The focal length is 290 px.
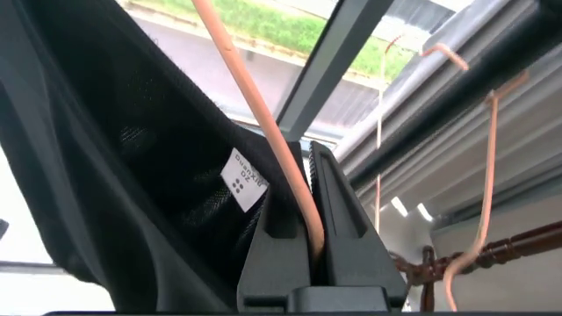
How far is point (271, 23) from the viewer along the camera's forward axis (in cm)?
96.3

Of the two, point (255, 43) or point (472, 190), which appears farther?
point (472, 190)

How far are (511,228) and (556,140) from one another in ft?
1.57

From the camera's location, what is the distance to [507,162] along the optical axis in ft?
4.01

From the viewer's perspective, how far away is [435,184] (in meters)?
1.34

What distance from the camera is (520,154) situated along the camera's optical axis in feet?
3.86

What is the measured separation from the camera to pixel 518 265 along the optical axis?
1.22 meters

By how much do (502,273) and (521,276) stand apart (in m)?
0.07

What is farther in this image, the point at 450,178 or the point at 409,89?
the point at 450,178

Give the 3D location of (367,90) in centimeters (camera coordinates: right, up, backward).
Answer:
(37.8, 27.0, -119.7)

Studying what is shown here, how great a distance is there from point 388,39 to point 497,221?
1.09m

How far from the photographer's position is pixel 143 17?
0.89 metres

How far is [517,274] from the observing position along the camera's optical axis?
121.4 cm

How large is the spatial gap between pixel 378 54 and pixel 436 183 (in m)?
0.69

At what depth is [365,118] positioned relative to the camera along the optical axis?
3.695 ft

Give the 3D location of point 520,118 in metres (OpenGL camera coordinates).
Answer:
(0.886, 0.129, -1.022)

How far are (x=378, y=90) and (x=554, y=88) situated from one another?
1.792 ft

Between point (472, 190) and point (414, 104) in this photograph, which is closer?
point (414, 104)

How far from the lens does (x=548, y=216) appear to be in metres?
1.23

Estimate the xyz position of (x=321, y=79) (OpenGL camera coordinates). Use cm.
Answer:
(16.8, 28.6, -108.1)

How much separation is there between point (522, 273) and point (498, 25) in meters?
1.07
